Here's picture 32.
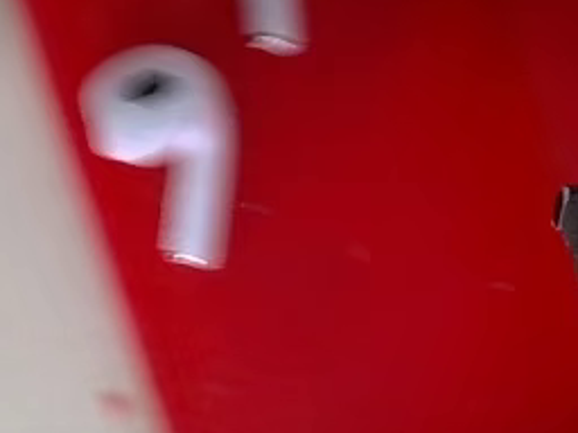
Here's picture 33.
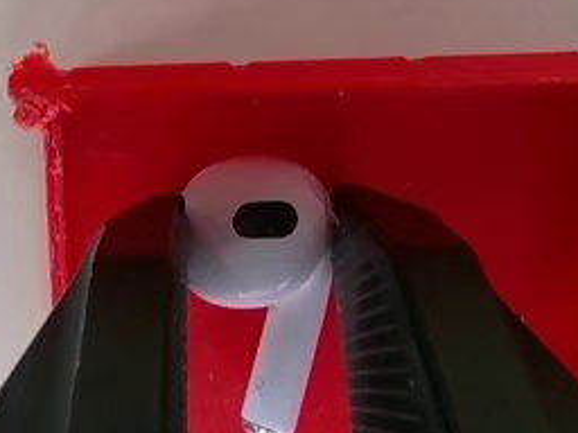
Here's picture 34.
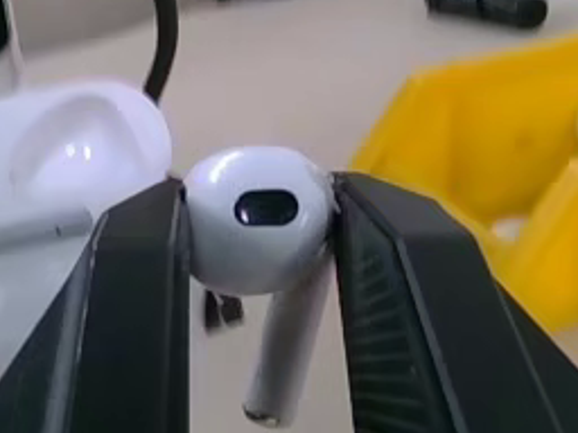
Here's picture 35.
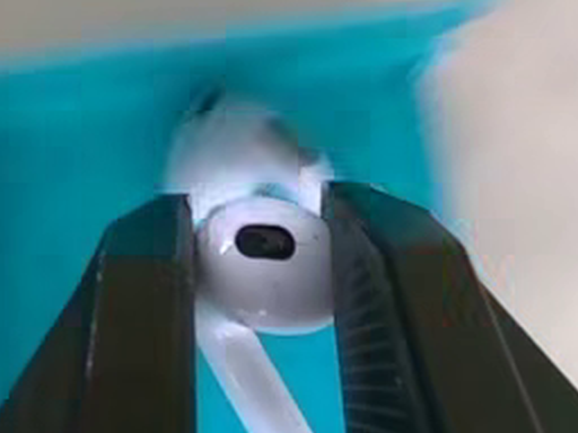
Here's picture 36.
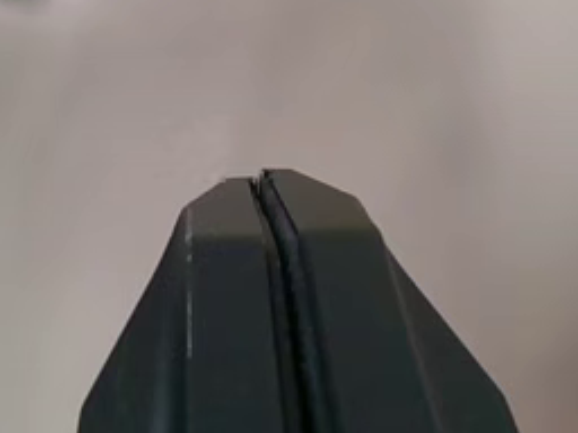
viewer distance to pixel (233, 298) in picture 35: 0.097 m.
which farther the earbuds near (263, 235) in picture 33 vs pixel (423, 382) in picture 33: The earbuds near (263, 235) in picture 33.
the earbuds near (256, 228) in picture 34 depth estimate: 0.098 m.
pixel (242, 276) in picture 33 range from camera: 0.097 m.
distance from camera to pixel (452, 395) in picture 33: 0.065 m.
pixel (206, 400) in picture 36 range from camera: 0.061 m.
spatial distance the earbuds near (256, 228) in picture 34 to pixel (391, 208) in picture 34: 0.016 m.
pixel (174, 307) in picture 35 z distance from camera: 0.071 m.
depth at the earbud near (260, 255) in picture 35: 0.095 m.
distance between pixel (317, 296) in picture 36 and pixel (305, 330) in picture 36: 0.003 m.
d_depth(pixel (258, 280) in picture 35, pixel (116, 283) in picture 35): 0.022 m.
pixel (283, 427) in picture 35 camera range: 0.108 m.
